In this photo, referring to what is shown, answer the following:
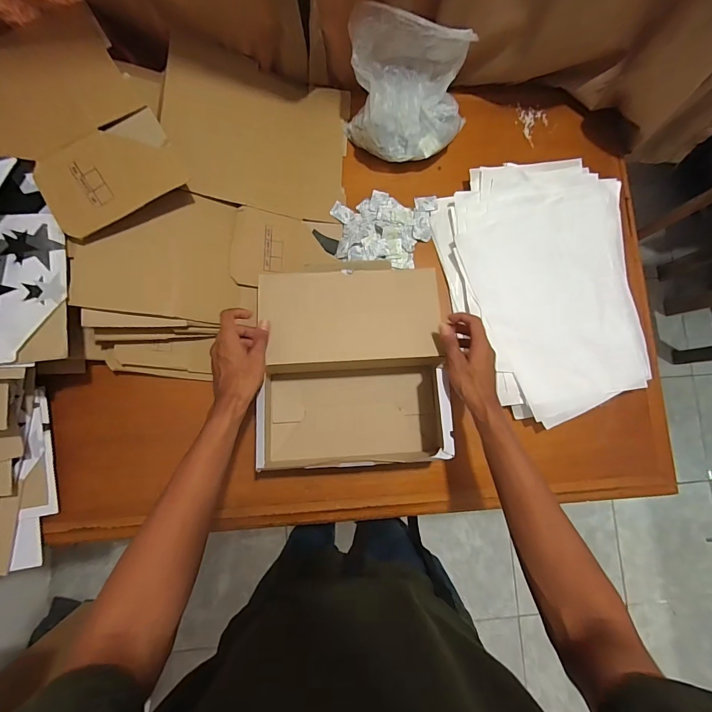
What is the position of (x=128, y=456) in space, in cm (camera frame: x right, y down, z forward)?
(-39.5, 17.4, 65.4)

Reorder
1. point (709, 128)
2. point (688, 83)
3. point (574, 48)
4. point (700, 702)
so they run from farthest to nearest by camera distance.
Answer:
point (709, 128), point (574, 48), point (688, 83), point (700, 702)

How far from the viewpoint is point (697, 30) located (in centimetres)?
47.6

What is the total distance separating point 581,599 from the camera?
358mm

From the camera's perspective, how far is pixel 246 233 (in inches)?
24.73

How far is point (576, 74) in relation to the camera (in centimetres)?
66.7

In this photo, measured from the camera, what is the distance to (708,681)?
131.0 cm

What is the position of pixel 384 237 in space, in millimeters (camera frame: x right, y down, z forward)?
(51, -210, 655)

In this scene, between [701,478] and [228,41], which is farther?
[701,478]

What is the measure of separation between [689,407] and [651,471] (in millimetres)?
1161

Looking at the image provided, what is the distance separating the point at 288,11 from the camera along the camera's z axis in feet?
1.708

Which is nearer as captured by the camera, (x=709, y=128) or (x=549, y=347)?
(x=549, y=347)

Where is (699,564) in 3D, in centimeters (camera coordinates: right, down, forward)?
(131.4, 79.7, 143.2)

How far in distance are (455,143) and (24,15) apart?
755 mm

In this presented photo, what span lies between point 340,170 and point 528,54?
36.8cm

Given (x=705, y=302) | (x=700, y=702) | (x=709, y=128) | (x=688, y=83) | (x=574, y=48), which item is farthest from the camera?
(x=705, y=302)

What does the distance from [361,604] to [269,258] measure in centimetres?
51.6

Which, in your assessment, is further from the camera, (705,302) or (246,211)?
(705,302)

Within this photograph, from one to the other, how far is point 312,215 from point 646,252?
5.281 feet

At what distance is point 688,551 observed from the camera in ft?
4.705

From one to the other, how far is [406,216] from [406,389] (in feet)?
1.022

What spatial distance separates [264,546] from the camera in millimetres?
1343

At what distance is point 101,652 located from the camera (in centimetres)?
30.1
